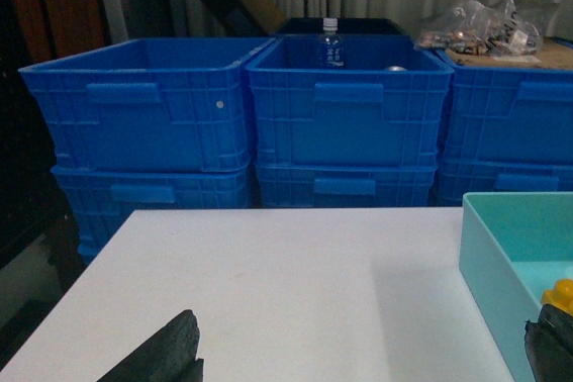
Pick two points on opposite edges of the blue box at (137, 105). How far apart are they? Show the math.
Physical size ~ 30.9 cm
Edges: (38, 105), (252, 105)
Apparent size = 252 - 38 = 214 px
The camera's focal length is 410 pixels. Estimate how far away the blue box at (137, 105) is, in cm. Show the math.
Distance = focal length * physical size / apparent size = 410 * 30.9 / 214 = 59.2 cm
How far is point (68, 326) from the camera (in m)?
0.434
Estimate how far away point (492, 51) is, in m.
0.793
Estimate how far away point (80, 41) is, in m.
0.866
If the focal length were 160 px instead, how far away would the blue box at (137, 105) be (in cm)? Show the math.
Distance = focal length * physical size / apparent size = 160 * 30.9 / 214 = 23.1 cm
